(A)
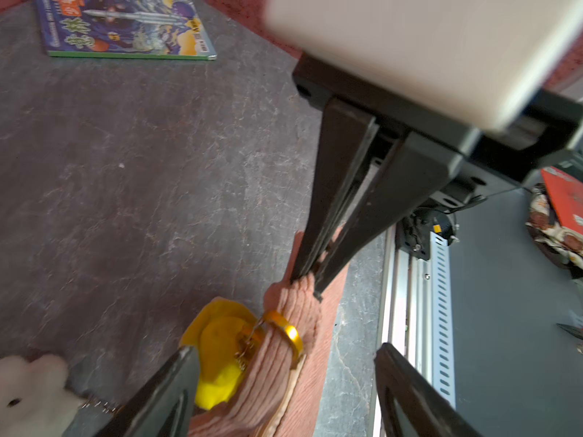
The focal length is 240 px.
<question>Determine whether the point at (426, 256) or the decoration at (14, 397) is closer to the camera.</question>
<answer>decoration at (14, 397)</answer>
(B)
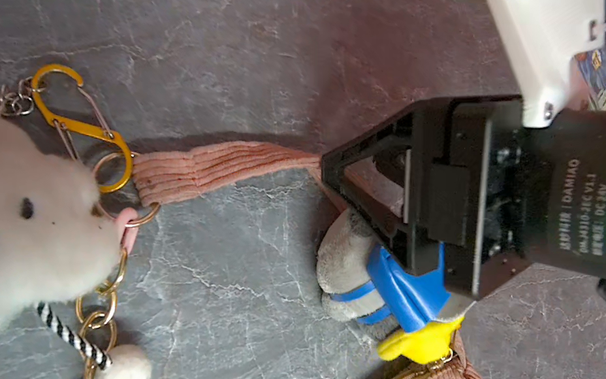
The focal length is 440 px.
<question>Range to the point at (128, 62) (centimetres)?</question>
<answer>21.0</answer>
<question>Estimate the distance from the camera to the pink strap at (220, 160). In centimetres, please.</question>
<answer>22.6</answer>
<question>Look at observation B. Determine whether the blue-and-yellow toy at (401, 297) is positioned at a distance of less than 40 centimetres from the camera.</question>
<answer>yes</answer>
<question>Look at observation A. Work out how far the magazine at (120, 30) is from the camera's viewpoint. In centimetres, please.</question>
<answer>42.1</answer>
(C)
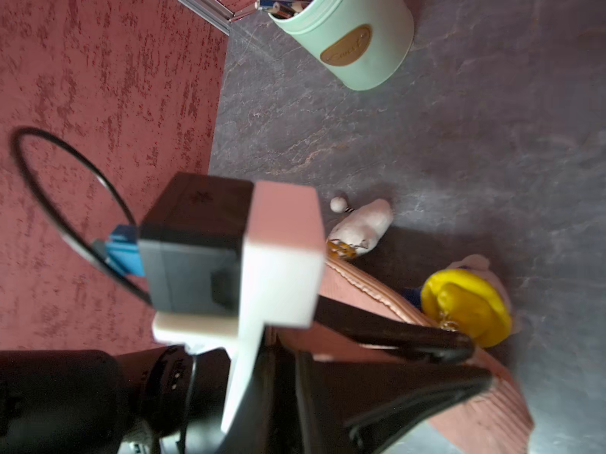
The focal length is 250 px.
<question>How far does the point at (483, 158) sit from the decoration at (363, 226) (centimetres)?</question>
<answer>13.6</answer>
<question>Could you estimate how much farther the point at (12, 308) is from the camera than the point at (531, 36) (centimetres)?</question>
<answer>17.4</answer>
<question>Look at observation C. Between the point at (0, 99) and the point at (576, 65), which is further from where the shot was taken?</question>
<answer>point at (0, 99)</answer>
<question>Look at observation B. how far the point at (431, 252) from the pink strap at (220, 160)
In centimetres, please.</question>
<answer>11.1</answer>
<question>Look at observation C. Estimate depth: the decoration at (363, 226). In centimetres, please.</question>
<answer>32.4</answer>
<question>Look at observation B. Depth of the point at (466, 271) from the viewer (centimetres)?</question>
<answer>15.7</answer>
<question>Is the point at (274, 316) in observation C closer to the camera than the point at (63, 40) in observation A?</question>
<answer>yes</answer>
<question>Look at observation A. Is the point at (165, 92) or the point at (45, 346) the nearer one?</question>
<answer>point at (45, 346)</answer>
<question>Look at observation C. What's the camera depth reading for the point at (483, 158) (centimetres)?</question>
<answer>27.7</answer>
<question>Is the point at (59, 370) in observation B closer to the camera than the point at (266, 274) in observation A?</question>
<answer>yes</answer>
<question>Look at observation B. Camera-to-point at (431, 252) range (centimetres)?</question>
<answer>18.2</answer>
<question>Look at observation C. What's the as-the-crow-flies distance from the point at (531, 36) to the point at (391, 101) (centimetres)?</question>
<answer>13.1</answer>
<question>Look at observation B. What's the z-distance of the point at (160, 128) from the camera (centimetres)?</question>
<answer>21.5</answer>
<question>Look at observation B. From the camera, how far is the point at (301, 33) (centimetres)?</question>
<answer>26.7</answer>
